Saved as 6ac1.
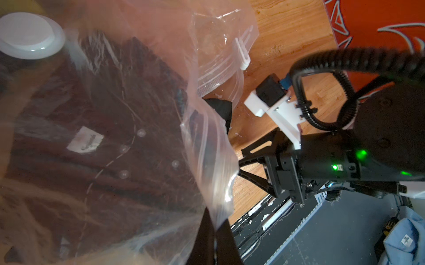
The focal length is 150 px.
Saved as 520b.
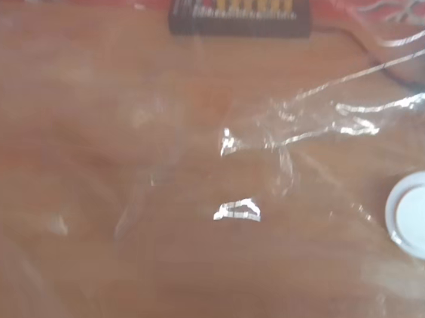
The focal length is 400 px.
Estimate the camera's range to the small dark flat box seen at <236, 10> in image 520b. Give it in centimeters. About 40.9 cm from the camera.
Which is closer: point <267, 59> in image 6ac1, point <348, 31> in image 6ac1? Point <267, 59> in image 6ac1 is closer to the camera.
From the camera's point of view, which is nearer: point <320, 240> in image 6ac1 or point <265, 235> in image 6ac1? Should be point <265, 235> in image 6ac1.
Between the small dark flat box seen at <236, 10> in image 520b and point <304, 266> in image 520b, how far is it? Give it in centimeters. I get 26.2 cm.
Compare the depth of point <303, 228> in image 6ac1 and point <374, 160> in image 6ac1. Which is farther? Point <303, 228> in image 6ac1 sits farther back.
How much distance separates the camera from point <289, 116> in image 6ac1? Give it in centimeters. It's about 17.7 cm away.
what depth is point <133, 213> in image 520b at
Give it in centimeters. 28.6 cm or so.
